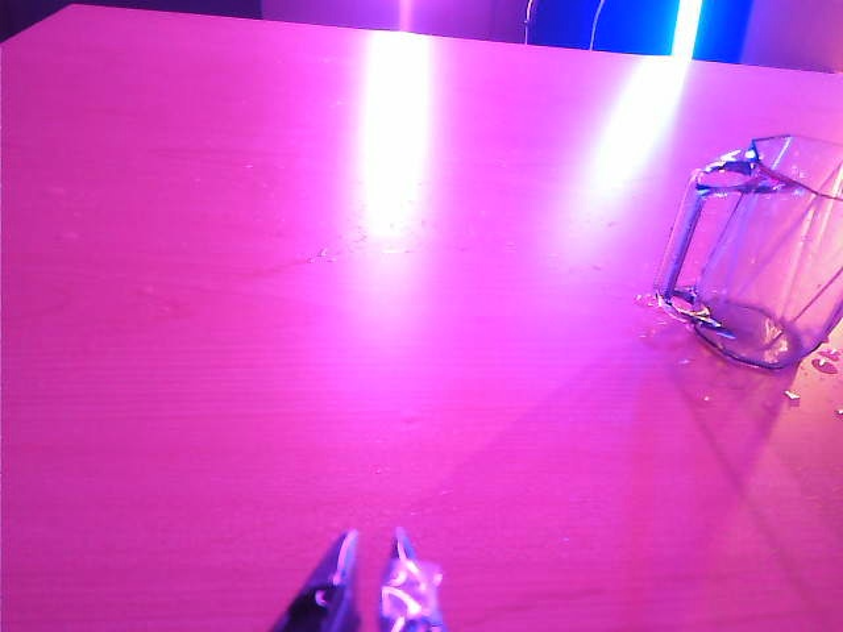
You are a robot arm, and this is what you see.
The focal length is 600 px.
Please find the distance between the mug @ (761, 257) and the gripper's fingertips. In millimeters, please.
Approximately 271 mm.
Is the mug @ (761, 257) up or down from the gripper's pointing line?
Down.
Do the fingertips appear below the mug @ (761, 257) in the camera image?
Yes.
